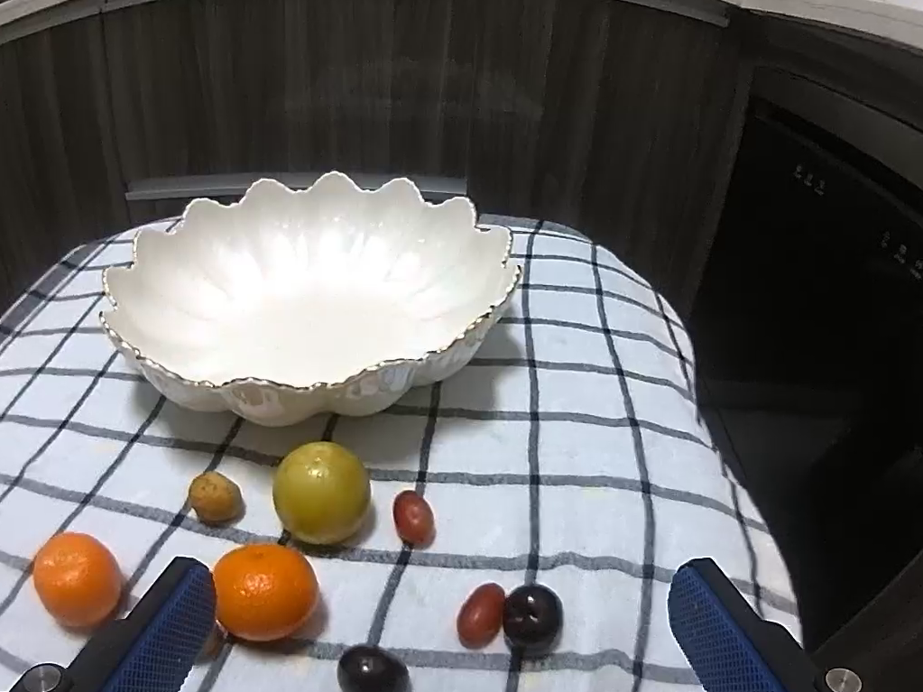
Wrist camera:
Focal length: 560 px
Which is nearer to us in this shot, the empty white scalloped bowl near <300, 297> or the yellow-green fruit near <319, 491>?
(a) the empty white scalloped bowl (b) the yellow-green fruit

(b)

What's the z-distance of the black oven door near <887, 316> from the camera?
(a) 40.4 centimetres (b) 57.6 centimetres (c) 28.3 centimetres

(a)

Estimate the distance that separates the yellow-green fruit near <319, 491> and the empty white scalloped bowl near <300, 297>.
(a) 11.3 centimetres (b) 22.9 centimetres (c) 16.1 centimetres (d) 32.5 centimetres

(b)

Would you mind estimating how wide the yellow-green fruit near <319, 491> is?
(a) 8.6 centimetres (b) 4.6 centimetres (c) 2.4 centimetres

(b)

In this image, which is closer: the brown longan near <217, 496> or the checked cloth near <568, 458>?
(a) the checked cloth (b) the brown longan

(b)

